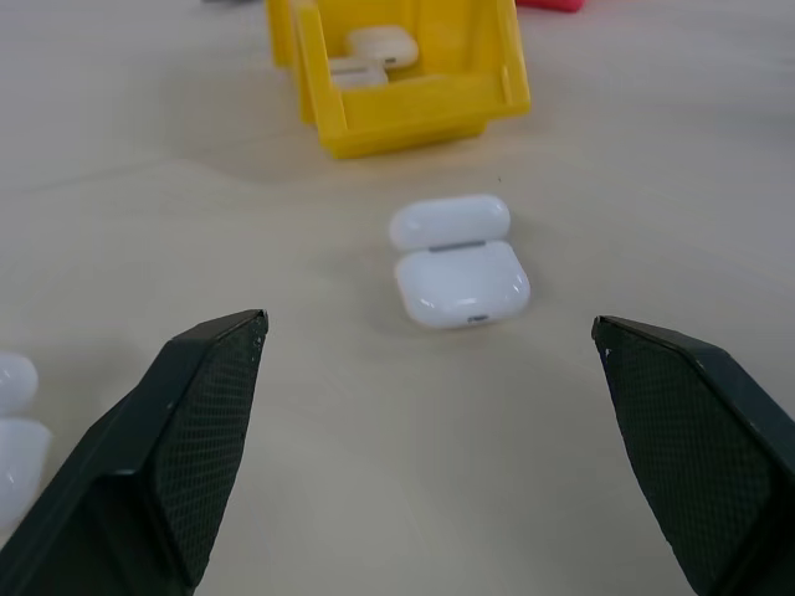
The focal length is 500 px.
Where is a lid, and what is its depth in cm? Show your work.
Location: (476, 217)
Opposite edges: (390, 229), (508, 214)
Span in the image = sqrt((508 - 390)^2 + (229 - 214)^2) = 119 px
True span ≈ 4.9 cm
Depth = focal length * true span / span in the image = 500 * 4.9 / 119 = 20.6 cm
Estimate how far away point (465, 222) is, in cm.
20.1
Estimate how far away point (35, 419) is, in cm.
15.1
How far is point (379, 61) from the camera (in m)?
0.303
